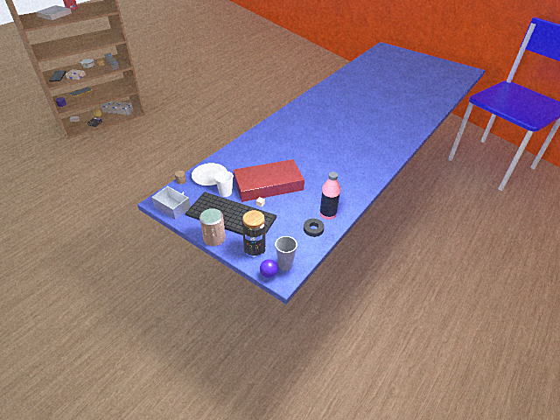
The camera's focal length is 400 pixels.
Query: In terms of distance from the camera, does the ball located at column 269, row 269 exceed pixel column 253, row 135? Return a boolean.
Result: False
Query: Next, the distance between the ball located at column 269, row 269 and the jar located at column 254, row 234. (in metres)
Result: 0.11 m
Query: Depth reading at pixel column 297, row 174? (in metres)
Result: 1.53 m
